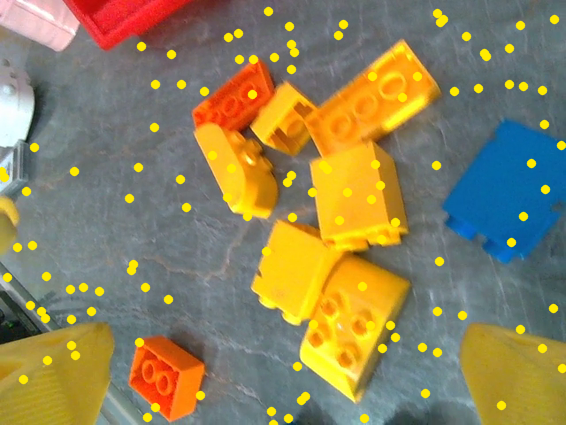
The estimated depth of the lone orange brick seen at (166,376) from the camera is 22 cm.
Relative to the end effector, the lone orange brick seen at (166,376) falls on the left.
